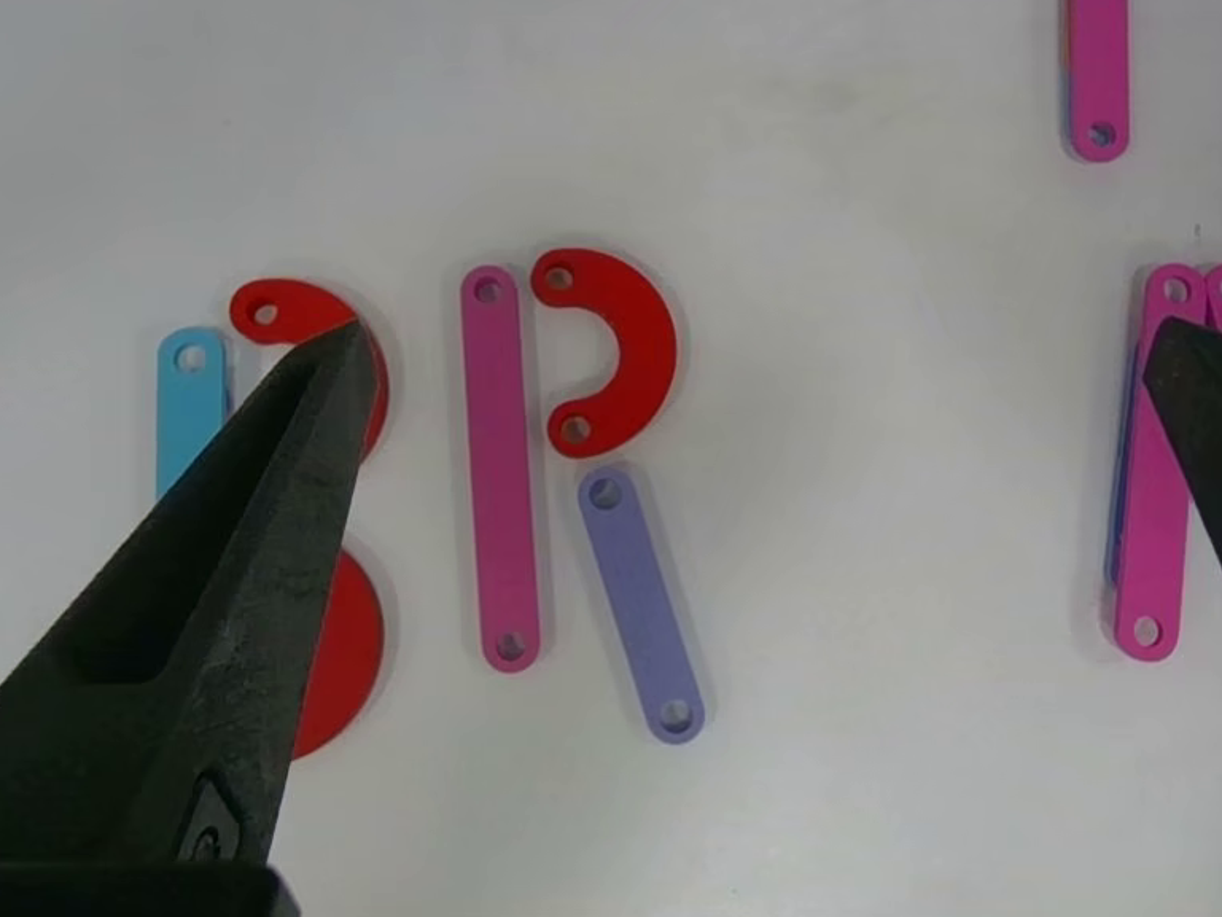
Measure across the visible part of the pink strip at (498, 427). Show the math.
Actual span ≈ 13.0 cm
Endpoints: (489, 266), (512, 671)
Span in the image = sqrt((512 - 489)^2 + (671 - 266)^2) = 406 px
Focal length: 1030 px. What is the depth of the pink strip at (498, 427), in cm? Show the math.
Depth = focal length * actual span / span in the image = 1030 * 13.0 / 406 = 33.0 cm
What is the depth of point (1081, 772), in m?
0.320
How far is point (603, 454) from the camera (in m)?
0.333
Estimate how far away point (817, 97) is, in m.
0.362
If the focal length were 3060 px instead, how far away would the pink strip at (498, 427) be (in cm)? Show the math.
Depth = focal length * actual span / span in the image = 3060 * 13.0 / 406 = 98.0 cm
